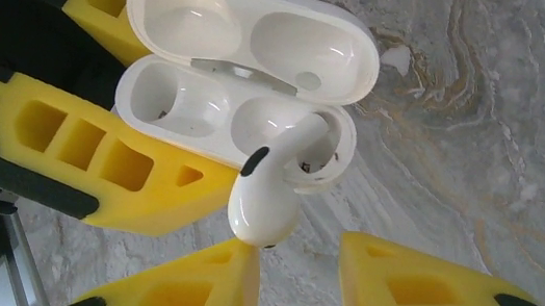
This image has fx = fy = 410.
(1) Which way should the lid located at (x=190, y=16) slide to get farther from the centre of the photo, right or left? Answer in JSON.
Solution: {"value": "left"}
(2) If this photo were flipped upside down, would the earbud located at (x=264, y=204) appear above the lid? Answer in JSON.
Solution: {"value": "yes"}
